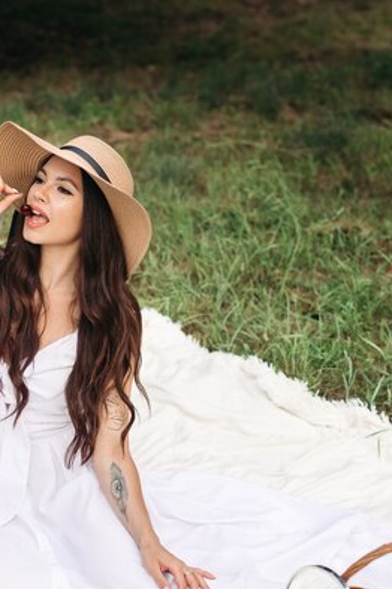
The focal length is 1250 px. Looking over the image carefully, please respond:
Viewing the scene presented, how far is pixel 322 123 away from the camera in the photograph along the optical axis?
8.92 m

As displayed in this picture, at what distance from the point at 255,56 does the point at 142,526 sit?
813cm

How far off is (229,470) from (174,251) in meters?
2.05

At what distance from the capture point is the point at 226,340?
5.86m

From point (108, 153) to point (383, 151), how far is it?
4.59 meters

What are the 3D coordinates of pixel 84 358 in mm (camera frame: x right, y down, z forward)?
(-350, 200, 3905)

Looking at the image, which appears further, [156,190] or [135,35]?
[135,35]

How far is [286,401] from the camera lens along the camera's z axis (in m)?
5.24

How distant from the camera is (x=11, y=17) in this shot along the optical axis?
12818 millimetres

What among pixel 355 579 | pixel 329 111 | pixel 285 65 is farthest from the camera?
pixel 285 65

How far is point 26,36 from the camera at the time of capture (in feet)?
39.7

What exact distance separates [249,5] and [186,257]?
7.90 metres

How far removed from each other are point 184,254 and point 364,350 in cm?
137

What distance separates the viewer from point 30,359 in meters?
3.92

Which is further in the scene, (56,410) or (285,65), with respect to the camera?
(285,65)

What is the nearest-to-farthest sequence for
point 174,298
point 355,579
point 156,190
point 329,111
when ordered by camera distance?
1. point 355,579
2. point 174,298
3. point 156,190
4. point 329,111

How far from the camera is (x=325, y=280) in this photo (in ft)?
21.2

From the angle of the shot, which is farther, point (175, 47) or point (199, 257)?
point (175, 47)

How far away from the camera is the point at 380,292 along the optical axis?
20.2 feet

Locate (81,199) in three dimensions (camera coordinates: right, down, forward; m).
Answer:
(-0.35, -0.29, 3.84)

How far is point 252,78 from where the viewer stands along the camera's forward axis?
10.3m

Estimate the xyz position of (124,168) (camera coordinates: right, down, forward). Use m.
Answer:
(-0.22, -0.39, 3.87)

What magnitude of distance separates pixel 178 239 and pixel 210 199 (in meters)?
0.60
